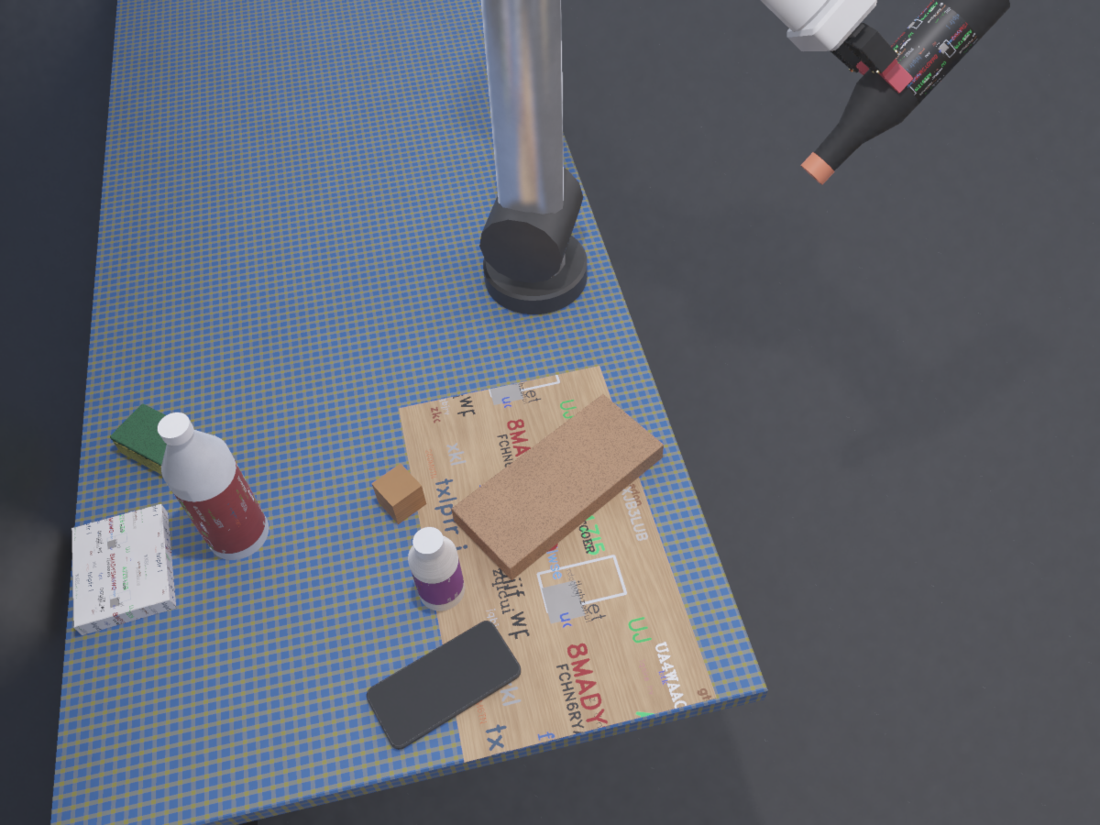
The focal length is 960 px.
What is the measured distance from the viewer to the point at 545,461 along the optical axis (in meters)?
1.105

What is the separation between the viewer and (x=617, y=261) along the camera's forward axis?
234.8 centimetres

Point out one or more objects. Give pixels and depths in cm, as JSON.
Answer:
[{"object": "bottle", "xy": [926, 67], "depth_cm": 92.4}, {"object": "phone", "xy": [443, 684], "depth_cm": 97.5}]

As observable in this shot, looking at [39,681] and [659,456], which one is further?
[659,456]

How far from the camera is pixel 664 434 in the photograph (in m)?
1.157

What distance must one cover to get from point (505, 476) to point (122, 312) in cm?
60.6

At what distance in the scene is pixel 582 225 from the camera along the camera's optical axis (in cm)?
137.5

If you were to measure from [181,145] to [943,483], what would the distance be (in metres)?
1.545

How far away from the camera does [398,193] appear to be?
1428 millimetres

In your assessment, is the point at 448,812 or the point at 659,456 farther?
the point at 448,812

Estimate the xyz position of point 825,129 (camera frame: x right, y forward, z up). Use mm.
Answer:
(747, 2615, 766)

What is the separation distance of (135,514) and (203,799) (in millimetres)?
334

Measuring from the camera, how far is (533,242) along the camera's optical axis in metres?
1.180

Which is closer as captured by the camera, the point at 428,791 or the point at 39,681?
the point at 39,681

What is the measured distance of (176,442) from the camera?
3.031 ft

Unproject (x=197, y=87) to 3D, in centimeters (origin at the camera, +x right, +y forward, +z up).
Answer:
(-58.5, 160.1, 53.9)

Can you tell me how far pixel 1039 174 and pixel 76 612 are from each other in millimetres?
2428

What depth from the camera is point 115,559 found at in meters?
1.057
